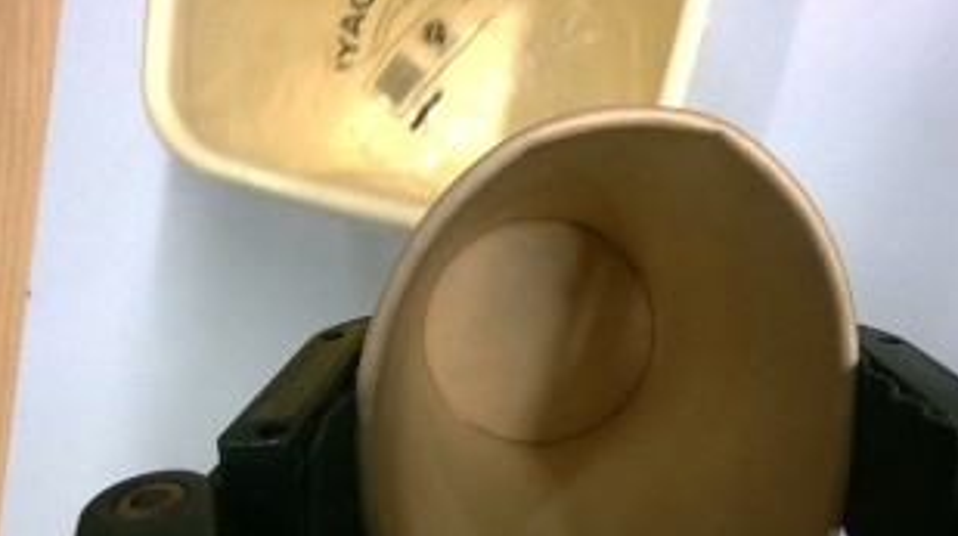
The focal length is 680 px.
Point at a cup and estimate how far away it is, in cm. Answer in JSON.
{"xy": [603, 435], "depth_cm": 16.3}
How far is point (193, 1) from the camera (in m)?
0.206
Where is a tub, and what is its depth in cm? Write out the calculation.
Position in the image: (215, 156)
Edges: (147, 97), (683, 97)
Span in pixels = 683 - 147 = 536 px
Real span ≈ 15.8 cm
Distance from the camera = focal length × real span / span in pixels = 680 × 15.8 / 536 = 20.0 cm
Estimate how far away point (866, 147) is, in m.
0.337
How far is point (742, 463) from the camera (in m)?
0.108
